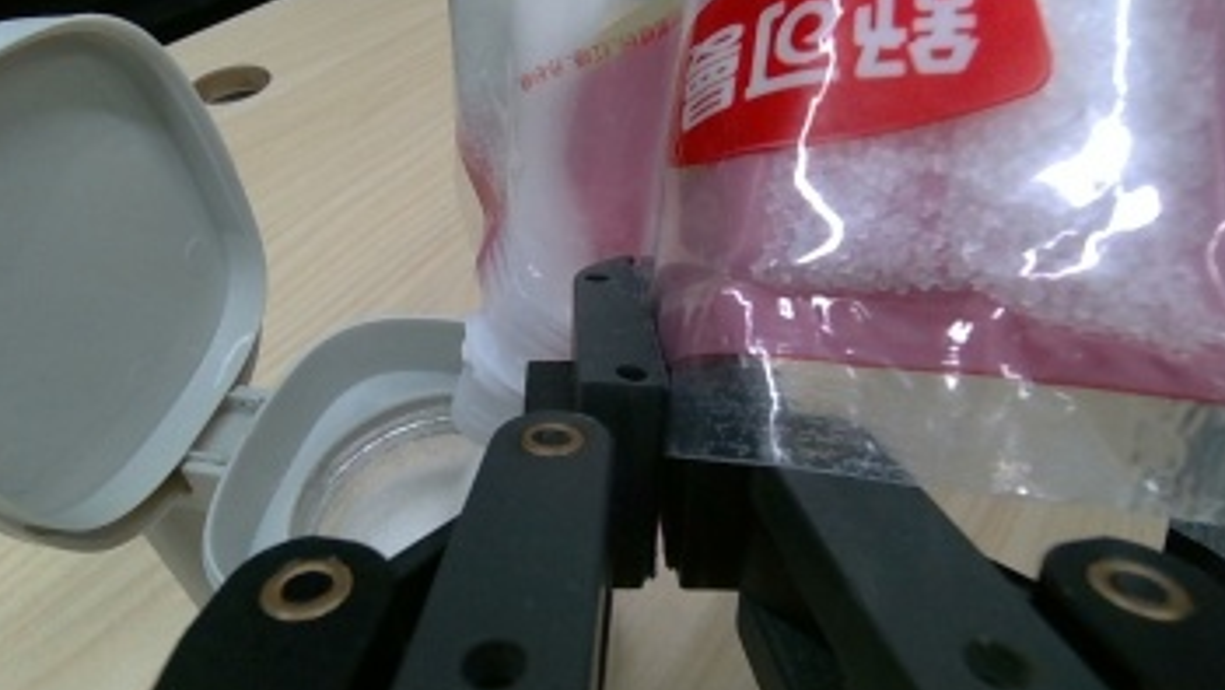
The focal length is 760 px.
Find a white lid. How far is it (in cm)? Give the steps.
Location: (57, 281)
Endpoints: (57, 19), (57, 537)
Span in pixels = 537 - 19 = 518 px
True span ≈ 8.2 cm
Depth = focal length * true span / span in pixels = 760 * 8.2 / 518 = 12.0 cm
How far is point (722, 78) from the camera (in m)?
0.087
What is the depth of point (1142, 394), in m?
0.071
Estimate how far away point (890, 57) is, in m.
0.077
